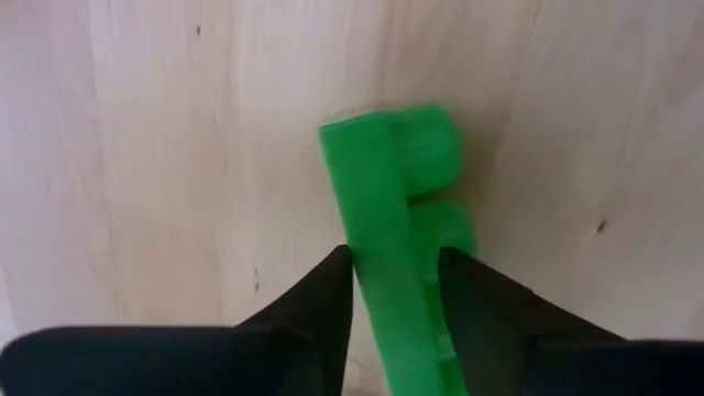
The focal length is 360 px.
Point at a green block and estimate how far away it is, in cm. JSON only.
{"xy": [392, 150], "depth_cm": 9.0}
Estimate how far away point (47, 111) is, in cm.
11.6
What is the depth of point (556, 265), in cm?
12.4
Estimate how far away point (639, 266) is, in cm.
12.2
